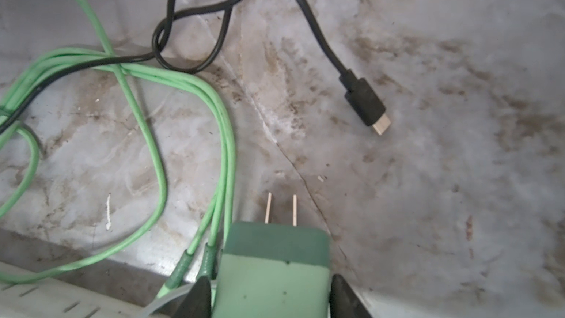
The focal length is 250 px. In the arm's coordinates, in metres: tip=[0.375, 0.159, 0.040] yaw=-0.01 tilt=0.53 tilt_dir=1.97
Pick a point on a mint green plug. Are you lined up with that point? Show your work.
Mint green plug: pixel (268, 302)
Where the gripper would land: (271, 288)
Offset right in the picture ≈ 0.002 m
Offset up in the picture ≈ 0.002 m
Picture right, in the arm's axes = (cos(yaw), sin(yaw)) = (cos(-0.01), sin(-0.01)) = (1.000, -0.010)
Picture up, in the arm's axes = (-sin(yaw), cos(yaw)) = (0.010, 1.000)
Move = offset right × picture right + offset up × picture up = 0.002 × (1.000, -0.010) + 0.002 × (0.010, 1.000) = (0.002, 0.002) m
Target = tip + move = (0.375, 0.159) + (0.002, 0.002) = (0.377, 0.161) m
Length of the move = √(0.002² + 0.002²) = 0.003 m
Lined up (within 0.02 m)? 0.003 < 0.02, so yes
